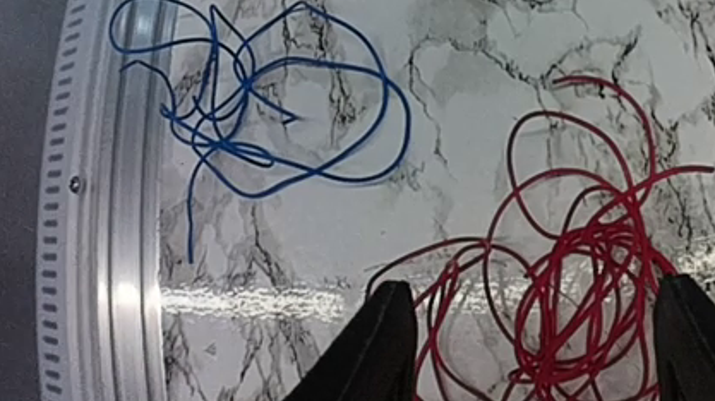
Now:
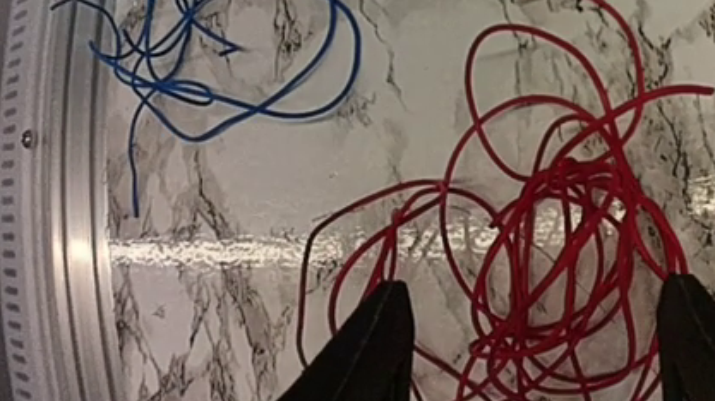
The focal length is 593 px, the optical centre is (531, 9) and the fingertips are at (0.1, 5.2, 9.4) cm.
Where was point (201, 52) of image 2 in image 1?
[258, 118]
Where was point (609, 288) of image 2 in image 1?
[624, 328]
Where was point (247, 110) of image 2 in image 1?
[304, 172]
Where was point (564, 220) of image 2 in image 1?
[591, 272]
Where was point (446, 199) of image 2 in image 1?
[489, 255]
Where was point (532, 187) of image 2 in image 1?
[561, 244]
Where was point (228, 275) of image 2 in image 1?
[282, 316]
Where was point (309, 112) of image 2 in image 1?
[363, 177]
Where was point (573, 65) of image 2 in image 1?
[596, 144]
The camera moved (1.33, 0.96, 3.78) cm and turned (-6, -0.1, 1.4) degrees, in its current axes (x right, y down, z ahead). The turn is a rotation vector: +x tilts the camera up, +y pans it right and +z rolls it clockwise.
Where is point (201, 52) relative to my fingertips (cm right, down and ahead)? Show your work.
In image 1: (258, 118)
Lens distortion: too large to triangulate
Depth ~ 23.2 cm
Right of the camera ~ -14.5 cm
Down from the camera ~ 1.9 cm
Offset = (right, down, depth) - fingertips = (-14.5, 1.9, 23.2) - (0.1, 5.2, 9.4) = (-14.6, -3.3, 13.8) cm
Between the fingers? no
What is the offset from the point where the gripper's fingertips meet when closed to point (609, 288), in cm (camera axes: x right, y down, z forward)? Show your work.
In image 1: (624, 328)
Lens distortion: too large to triangulate
Depth ~ 16.9 cm
Right of the camera ~ 2.4 cm
Down from the camera ~ 8.7 cm
Offset = (right, down, depth) - fingertips = (2.4, 8.7, 16.9) - (0.1, 5.2, 9.4) = (2.3, 3.5, 7.5) cm
Between the fingers? no
